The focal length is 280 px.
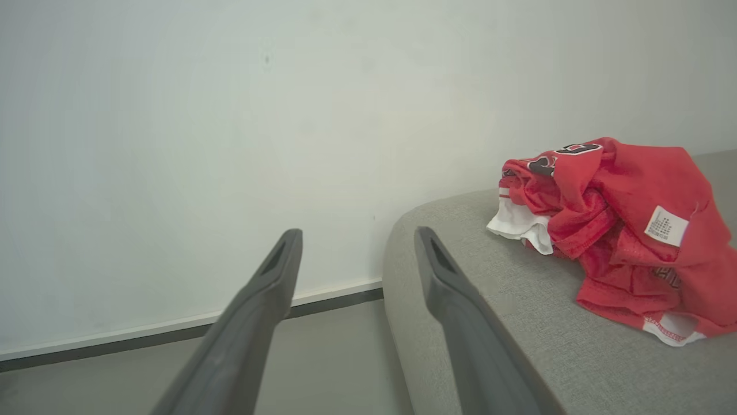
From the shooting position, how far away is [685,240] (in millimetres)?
215

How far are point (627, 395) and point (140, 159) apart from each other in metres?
0.716

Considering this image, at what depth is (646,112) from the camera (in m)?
0.609

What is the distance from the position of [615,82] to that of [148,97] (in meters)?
0.891

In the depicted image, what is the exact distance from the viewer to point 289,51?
458mm

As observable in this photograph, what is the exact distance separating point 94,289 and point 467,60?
35.63 inches

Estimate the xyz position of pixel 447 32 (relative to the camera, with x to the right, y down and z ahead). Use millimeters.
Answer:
(135, -344, 483)

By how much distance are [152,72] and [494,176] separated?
2.204 feet

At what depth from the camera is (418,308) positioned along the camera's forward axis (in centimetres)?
36.3

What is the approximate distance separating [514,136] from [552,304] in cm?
44.1

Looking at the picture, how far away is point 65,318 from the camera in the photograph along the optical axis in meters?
0.612

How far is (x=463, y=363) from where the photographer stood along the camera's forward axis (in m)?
0.070

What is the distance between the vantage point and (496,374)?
6.0 centimetres

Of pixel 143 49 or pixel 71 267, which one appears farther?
pixel 71 267

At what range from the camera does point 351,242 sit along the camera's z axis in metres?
0.654

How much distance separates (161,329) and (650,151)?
36.73 inches

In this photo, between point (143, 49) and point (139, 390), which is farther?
point (139, 390)

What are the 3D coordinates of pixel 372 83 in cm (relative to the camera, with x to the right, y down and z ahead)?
(0.5, -26.2, 50.3)

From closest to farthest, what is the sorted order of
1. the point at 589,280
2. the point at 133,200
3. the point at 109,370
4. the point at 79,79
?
the point at 589,280 → the point at 79,79 → the point at 133,200 → the point at 109,370

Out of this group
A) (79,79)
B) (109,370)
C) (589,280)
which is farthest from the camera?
(109,370)

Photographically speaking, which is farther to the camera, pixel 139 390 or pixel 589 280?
pixel 139 390

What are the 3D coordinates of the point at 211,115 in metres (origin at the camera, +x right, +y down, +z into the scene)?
(-0.274, -0.198, 0.481)

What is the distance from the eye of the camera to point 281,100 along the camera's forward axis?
1.604 feet
